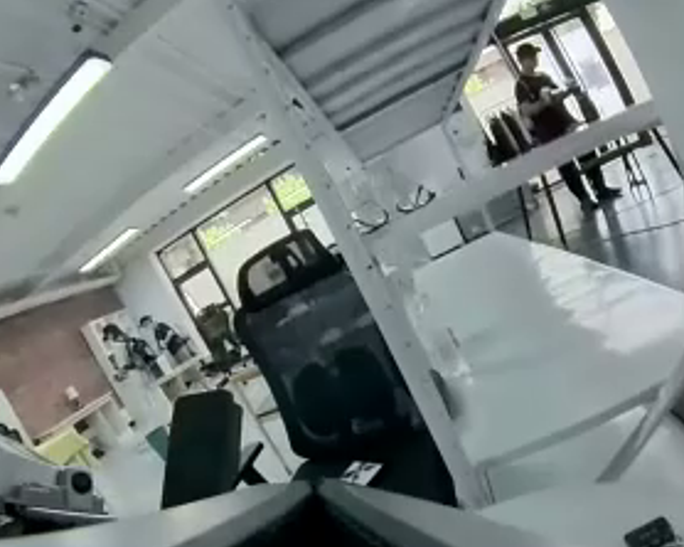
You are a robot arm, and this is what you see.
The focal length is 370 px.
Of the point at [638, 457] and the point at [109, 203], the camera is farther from the point at [109, 203].
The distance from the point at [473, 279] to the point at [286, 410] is 0.97m.
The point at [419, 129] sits 2.13m from the camera.
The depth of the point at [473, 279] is 1.60m.
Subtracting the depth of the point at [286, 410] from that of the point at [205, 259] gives 3.01m.
